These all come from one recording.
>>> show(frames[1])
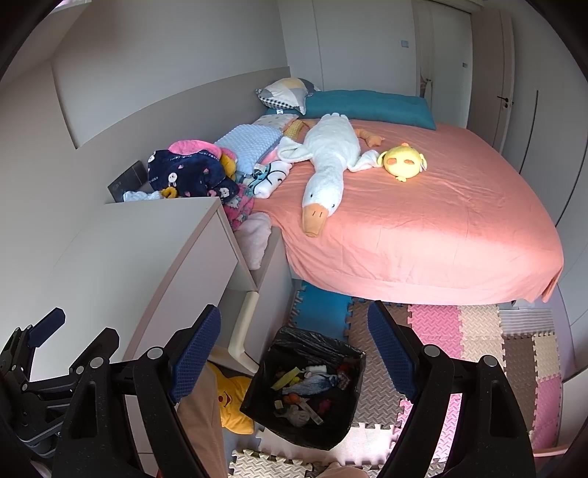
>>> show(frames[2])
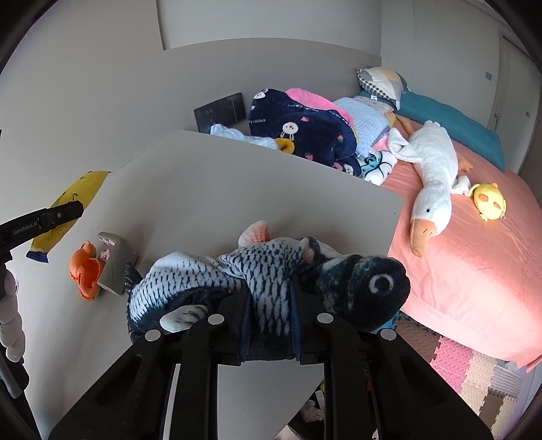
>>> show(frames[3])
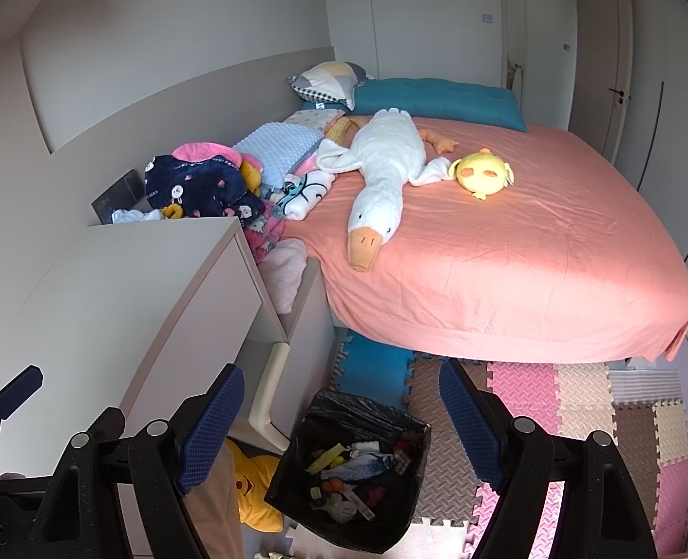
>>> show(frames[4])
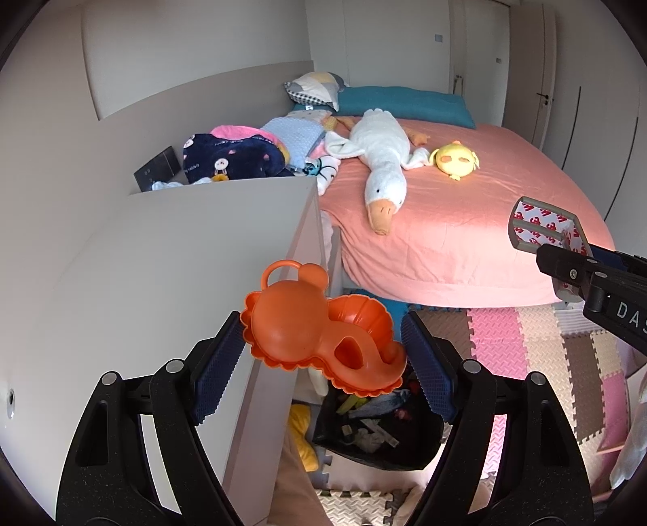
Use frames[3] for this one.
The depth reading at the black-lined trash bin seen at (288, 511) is 550 mm.
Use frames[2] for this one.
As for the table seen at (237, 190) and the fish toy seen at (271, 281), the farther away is the table.
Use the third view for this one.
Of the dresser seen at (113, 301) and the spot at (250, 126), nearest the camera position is the dresser seen at (113, 301).
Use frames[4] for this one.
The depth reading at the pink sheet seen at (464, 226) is 746 mm.
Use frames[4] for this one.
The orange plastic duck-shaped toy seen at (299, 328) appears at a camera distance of 99 mm.
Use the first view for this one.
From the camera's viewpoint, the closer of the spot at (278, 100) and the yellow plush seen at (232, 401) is the yellow plush seen at (232, 401).
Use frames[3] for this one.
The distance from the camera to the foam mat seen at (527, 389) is 872 mm.
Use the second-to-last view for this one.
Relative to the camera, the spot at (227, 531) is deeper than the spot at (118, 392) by 129 mm.
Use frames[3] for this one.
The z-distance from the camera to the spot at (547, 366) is 917 mm.
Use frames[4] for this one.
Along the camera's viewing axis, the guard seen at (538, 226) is 128 mm out.
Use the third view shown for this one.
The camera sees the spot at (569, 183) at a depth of 974 mm.
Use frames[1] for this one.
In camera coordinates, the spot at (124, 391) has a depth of 61 mm.
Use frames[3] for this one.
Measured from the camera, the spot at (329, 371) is 1030 mm away.
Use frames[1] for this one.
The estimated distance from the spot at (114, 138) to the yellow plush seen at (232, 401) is 1056 mm.
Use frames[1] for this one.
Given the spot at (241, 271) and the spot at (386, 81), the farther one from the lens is the spot at (386, 81).
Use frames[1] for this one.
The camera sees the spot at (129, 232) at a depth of 390 mm.
